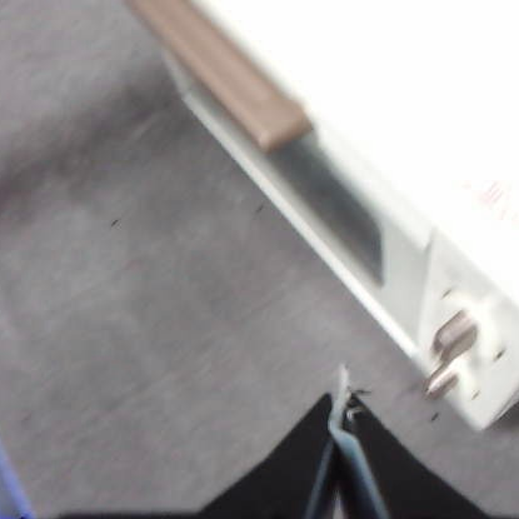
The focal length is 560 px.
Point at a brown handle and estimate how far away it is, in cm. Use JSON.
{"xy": [274, 119], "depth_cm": 25.2}
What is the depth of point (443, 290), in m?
0.253
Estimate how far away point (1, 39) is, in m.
0.561
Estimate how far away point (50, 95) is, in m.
0.525
